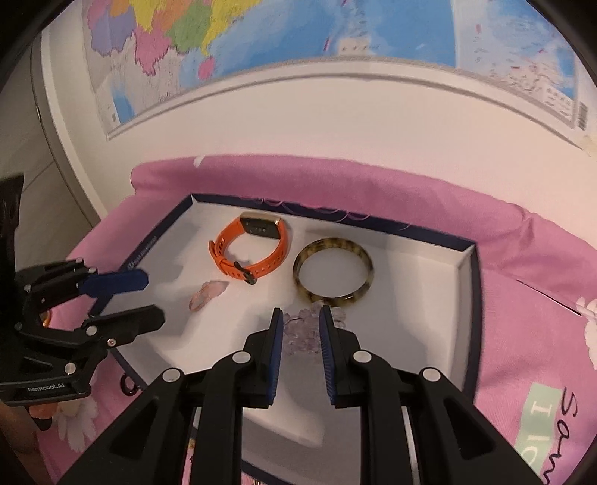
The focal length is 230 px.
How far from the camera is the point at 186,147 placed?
0.320 meters

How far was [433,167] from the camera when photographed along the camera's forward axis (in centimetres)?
18.3

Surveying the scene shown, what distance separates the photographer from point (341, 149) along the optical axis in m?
0.220

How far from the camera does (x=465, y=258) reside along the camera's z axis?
0.484 feet

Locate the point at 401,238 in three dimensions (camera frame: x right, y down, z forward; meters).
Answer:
(0.079, -0.015, 0.167)

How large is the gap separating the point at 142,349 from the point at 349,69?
307 millimetres

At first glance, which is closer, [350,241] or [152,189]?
[350,241]

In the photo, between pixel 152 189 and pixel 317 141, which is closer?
pixel 317 141

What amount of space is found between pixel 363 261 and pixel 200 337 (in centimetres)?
14.1

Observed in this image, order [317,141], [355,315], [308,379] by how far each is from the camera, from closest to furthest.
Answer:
[308,379]
[355,315]
[317,141]

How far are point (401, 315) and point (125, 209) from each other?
1.579 feet

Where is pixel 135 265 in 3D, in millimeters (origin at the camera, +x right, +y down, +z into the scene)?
(-171, 8, 193)

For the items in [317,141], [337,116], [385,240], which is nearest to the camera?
[385,240]

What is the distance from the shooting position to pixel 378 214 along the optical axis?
0.725 feet

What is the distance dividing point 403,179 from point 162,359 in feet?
0.871

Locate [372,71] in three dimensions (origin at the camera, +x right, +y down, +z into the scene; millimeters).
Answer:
(64, -163, 144)

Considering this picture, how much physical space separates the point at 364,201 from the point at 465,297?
0.135m

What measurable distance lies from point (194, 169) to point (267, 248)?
0.215 m

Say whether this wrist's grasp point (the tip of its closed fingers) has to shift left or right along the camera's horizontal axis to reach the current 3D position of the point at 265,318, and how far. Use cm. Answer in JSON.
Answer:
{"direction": "left", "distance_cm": 2.6}

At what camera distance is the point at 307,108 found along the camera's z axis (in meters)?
0.200

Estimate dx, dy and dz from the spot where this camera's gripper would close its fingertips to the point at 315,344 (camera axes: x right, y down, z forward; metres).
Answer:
(0.009, 0.018, 0.008)

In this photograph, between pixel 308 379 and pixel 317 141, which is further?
pixel 317 141

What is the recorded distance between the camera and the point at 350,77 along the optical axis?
0.517ft

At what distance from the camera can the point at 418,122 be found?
161 mm

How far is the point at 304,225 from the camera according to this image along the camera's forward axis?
0.655 feet

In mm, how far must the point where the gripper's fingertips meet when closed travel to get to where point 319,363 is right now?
32

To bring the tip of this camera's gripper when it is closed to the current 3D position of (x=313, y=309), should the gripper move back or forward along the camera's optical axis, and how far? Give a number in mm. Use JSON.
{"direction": "forward", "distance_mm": 20}
